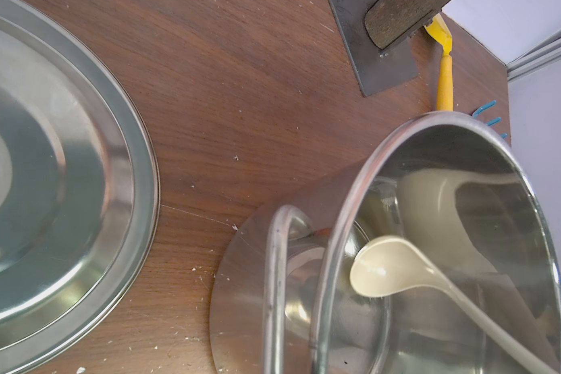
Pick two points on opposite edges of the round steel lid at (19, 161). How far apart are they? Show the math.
Physical span: about 25.5 cm
Edges: (19, 1), (19, 372)
Span in pixels = 372 - 1 = 371 px
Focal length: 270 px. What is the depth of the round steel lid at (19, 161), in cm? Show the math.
Distance = focal length * physical span / span in pixels = 270 * 25.5 / 371 = 18.6 cm
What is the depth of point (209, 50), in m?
0.289
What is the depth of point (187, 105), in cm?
26.9
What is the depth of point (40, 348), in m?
0.193
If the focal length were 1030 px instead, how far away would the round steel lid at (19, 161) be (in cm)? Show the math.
Distance = focal length * physical span / span in pixels = 1030 * 25.5 / 371 = 70.8 cm
